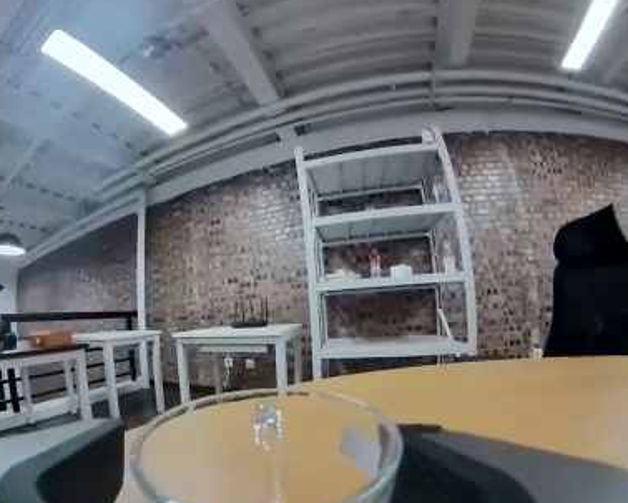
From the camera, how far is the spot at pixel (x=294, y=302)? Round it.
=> about 2.4 m
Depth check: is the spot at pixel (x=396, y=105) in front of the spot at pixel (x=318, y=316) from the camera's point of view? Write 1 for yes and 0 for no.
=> 0
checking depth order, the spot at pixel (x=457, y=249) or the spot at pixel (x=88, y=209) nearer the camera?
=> the spot at pixel (x=457, y=249)
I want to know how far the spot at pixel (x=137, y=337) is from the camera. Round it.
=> about 1.6 m
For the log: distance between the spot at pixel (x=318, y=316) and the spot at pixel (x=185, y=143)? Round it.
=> about 2.2 m
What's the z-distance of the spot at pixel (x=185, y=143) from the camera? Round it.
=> about 2.4 m
